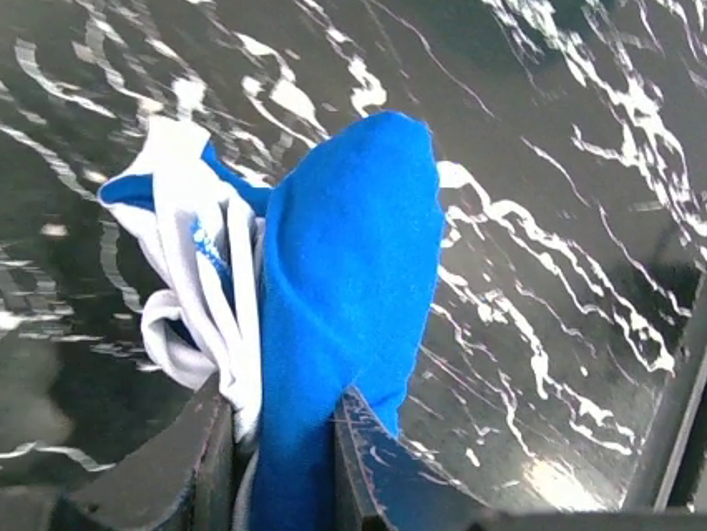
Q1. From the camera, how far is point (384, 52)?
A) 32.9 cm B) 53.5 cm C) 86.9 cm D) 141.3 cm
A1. A) 32.9 cm

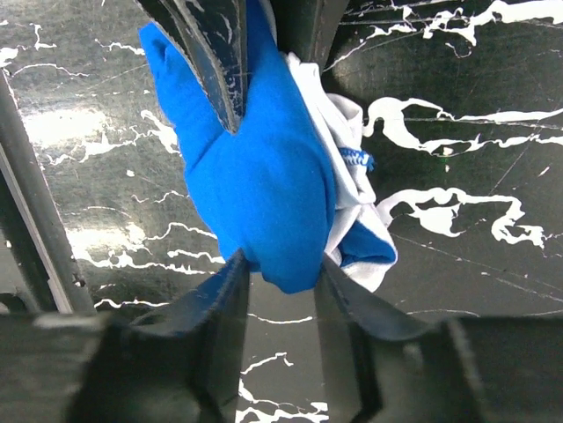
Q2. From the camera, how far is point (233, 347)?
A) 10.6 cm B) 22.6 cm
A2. A) 10.6 cm

